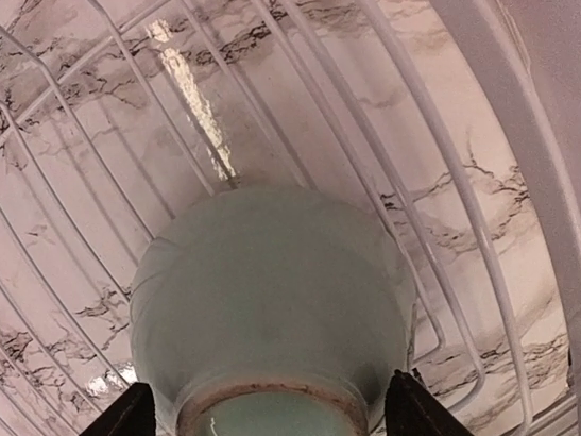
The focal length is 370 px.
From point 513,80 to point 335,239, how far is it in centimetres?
12.3

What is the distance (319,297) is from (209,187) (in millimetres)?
80

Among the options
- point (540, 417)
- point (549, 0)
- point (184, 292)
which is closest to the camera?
point (184, 292)

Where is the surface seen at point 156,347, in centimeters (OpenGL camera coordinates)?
(-3.9, -3.8, -9.8)

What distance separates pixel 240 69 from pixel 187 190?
0.057 metres

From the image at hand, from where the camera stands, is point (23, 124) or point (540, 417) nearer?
point (23, 124)

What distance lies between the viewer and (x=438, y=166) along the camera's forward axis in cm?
15.7

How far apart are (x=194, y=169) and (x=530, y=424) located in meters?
0.286

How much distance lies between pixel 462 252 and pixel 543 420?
17.6 centimetres

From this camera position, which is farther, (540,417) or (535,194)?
(540,417)

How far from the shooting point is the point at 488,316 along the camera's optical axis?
177mm

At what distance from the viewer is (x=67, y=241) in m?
0.160

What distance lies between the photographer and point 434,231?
6.47 inches

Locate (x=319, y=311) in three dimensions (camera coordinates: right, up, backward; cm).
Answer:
(0.8, -2.4, -9.4)

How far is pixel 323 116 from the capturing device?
0.151 m

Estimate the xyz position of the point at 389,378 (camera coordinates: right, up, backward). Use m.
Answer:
(0.029, -0.046, -0.097)

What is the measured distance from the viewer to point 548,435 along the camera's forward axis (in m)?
0.208

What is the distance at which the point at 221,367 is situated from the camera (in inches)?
3.17

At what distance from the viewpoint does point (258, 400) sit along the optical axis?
8.0cm

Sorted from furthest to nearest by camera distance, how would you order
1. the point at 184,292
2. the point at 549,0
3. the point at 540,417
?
the point at 540,417 → the point at 549,0 → the point at 184,292

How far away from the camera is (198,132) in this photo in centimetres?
15.0

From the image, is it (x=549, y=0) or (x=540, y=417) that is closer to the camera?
(x=549, y=0)

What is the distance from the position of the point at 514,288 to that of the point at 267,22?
183 mm
